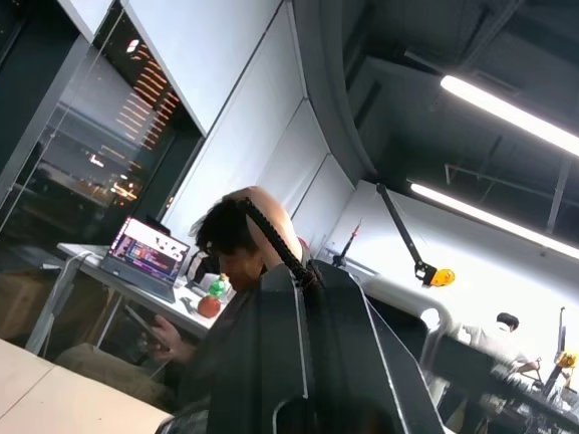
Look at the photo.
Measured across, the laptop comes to 27 cm.
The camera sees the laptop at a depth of 156 cm.
